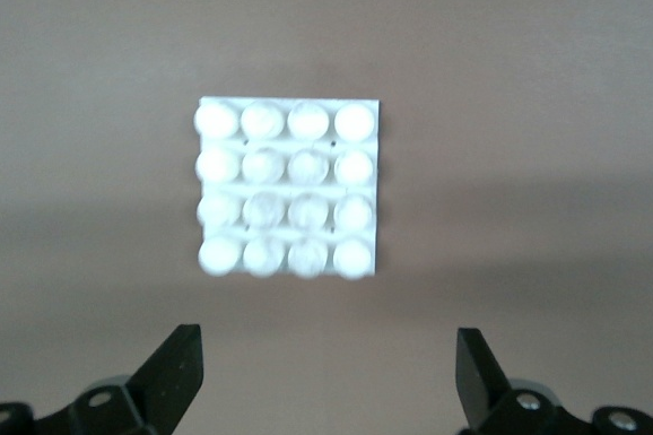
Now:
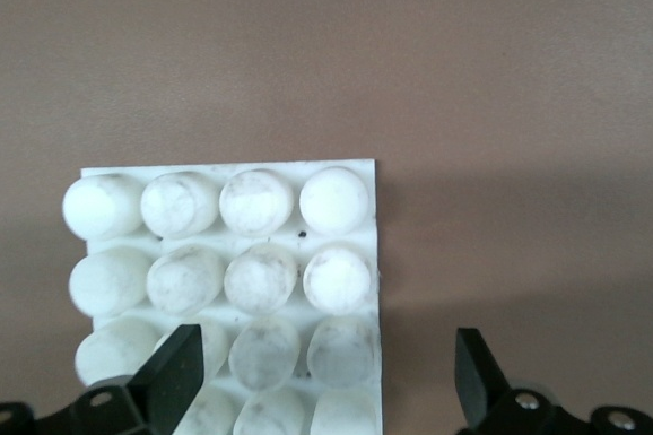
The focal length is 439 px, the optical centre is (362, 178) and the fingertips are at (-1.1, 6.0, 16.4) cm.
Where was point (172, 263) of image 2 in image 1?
[257, 155]
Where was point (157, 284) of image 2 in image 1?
[248, 166]
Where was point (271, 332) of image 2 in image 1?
[314, 198]
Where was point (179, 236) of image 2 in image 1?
[262, 139]
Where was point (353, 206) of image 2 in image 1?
[365, 126]
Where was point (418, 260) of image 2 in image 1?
[402, 163]
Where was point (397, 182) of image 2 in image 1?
[392, 115]
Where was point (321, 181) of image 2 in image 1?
[347, 110]
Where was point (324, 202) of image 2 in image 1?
[349, 123]
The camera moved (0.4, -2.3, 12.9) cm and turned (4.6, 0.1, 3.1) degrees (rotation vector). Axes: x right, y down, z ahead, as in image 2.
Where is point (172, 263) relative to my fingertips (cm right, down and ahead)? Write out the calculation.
Match in image 1: (257, 155)
Lens distortion: small
With the camera's turn undone = (257, 155) rotated by (-4.6, -0.1, -3.1) degrees = (256, 196)
Shift in x = 256 - 172 = 84 px
Pixels from centre = 256 - 362 = -106 px
Depth = (focal length * move right - pixels from centre * move ahead) / shift = (439 * 0.4 - (-106) * 12.9) / 84 = (175.6 - (-1367.4)) / 84 = 1543 / 84 = 18.4 cm
Right of the camera = (x - centre x) * depth / focal length = (172 - 362) * 18.4 / 439 = -8.0 cm
Down from the camera = (y - centre y) * depth / focal length = (263 - 178) * 18.4 / 439 = 3.6 cm
From the fingertips = (right, down, depth) - fingertips = (-8.0, 3.6, 18.4) - (-1.1, 6.0, 16.4) = (-6.9, -2.4, 2.0) cm
Between the fingers? no
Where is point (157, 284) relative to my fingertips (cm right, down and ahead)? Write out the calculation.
Match in image 1: (248, 166)
Lens distortion: small
With the camera's turn undone = (248, 166) rotated by (-4.6, -0.1, -3.1) degrees = (247, 207)
Shift in x = 247 - 157 = 90 px
Pixels from centre = 247 - 362 = -115 px
Depth = (focal length * move right - pixels from centre * move ahead) / shift = (439 * 0.4 - (-115) * 12.9) / 90 = (175.6 - (-1483.5)) / 90 = 1659.1 / 90 = 18.4 cm
Right of the camera = (x - centre x) * depth / focal length = (157 - 362) * 18.4 / 439 = -8.6 cm
Down from the camera = (y - centre y) * depth / focal length = (284 - 178) * 18.4 / 439 = 4.4 cm
From the fingertips = (right, down, depth) - fingertips = (-8.6, 4.4, 18.4) - (-1.1, 6.0, 16.4) = (-7.5, -1.6, 2.0) cm
Between the fingers? no
